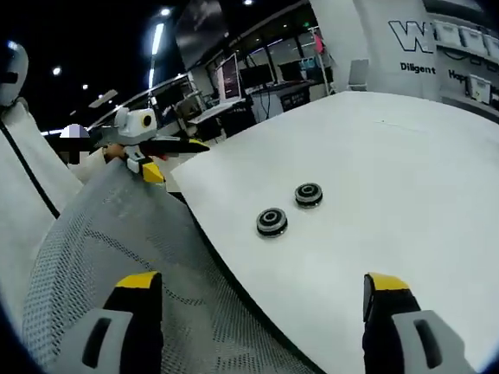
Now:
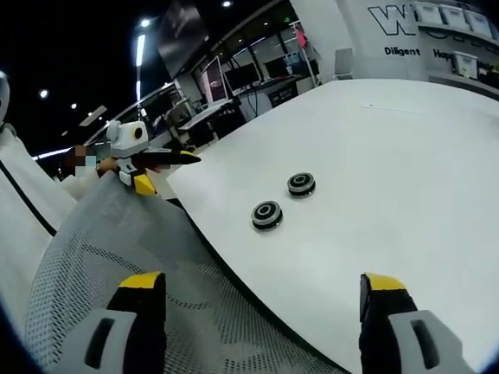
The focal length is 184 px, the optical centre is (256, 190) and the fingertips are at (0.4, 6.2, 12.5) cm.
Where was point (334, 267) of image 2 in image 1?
[336, 276]
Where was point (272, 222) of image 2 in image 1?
[277, 230]
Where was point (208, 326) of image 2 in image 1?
[203, 323]
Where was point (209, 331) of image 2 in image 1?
[203, 328]
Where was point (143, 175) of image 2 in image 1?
[151, 163]
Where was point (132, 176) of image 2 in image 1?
[140, 163]
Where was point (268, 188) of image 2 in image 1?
[275, 194]
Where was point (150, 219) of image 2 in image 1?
[154, 210]
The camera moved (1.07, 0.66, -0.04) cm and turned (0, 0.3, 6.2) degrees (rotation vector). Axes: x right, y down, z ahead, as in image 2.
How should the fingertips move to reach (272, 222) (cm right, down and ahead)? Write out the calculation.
Match in image 1: (277, 230)
Lens distortion: small
With the camera's turn undone = (277, 230) rotated by (0, -0.3, -6.2) degrees = (280, 228)
Parallax in x = 280 − 272 = 8 px, too small to triangulate
Depth ≈ 23.8 cm
Right of the camera = (x − centre x) × depth ÷ focal length = (272 − 256) × 23.8 ÷ 184 = 2.1 cm
Down from the camera = (y − centre y) × depth ÷ focal length = (222 − 190) × 23.8 ÷ 184 = 4.1 cm
From the fingertips = (right, down, depth) − fingertips = (2.1, 4.1, 23.8) − (0.4, 6.2, 12.5) = (1.7, -2.1, 11.3) cm
If I closed now, would that point be between the fingertips? no
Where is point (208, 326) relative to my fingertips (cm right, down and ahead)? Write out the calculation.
Match in image 1: (203, 323)
Lens distortion: too large to triangulate
Depth ≈ 14.6 cm
Right of the camera ≈ -4.9 cm
Down from the camera ≈ 13.9 cm
From the fingertips = (right, down, depth) − fingertips = (-4.9, 13.9, 14.6) − (0.4, 6.2, 12.5) = (-5.3, 7.7, 2.1) cm
If I closed now, would that point be between the fingertips? no
